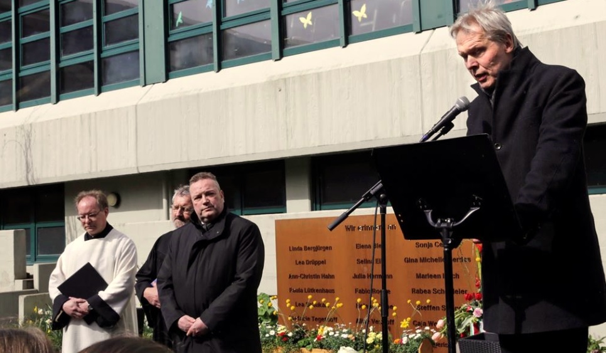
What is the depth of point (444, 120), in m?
3.697
